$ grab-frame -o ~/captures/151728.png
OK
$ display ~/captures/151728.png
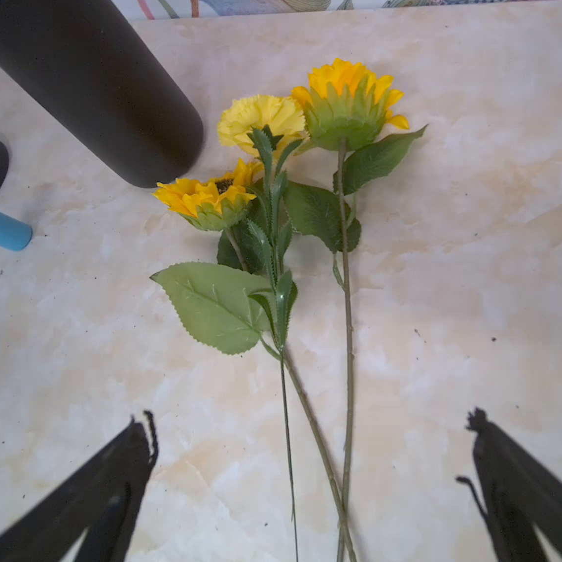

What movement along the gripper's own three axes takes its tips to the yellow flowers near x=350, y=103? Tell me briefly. Roughly 2.7 centimeters right, 7.5 centimeters up and 20.4 centimeters forward.
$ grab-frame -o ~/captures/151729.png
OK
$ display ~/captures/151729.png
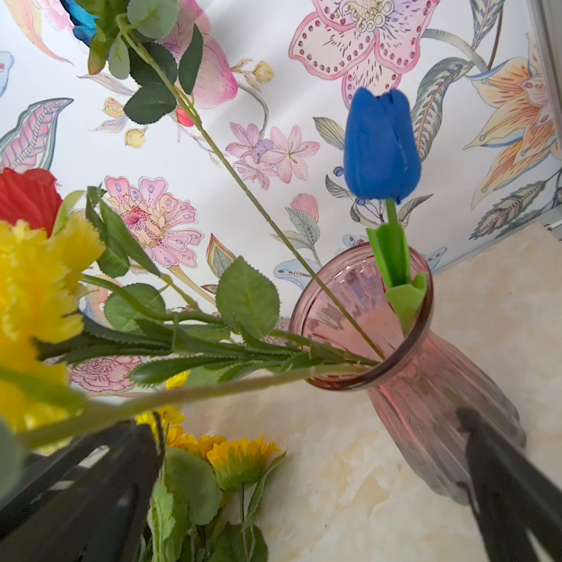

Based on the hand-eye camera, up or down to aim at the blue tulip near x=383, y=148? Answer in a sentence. The gripper should go up.
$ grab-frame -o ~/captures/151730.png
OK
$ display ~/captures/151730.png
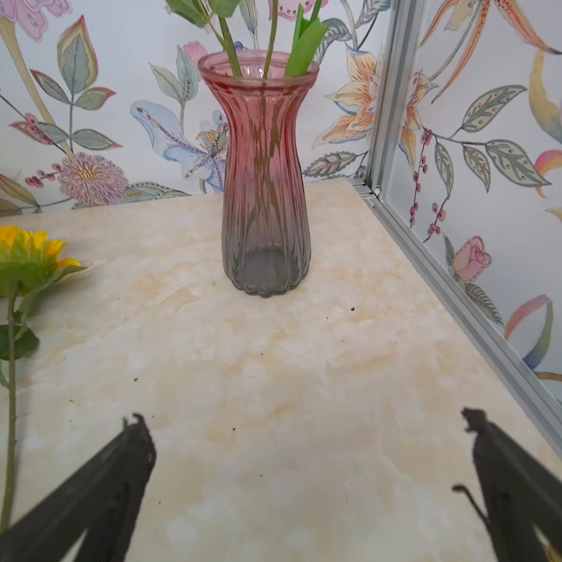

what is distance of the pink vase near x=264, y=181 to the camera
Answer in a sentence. It's 30.4 centimeters away.
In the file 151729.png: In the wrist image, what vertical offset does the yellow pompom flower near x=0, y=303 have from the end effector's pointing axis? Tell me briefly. Should be 3.7 centimeters up.
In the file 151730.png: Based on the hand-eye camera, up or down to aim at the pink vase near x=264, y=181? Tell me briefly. Up, as the camera sees it.
